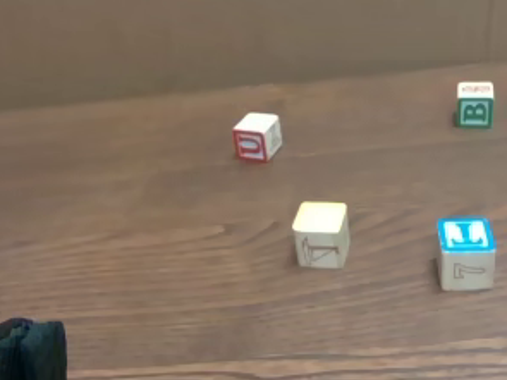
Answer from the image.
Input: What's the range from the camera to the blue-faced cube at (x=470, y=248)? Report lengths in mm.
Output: approximately 312 mm
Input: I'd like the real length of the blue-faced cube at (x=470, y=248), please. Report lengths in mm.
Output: approximately 42 mm
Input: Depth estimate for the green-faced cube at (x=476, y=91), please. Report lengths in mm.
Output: approximately 476 mm
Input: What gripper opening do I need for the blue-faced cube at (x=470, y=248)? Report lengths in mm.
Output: approximately 29 mm
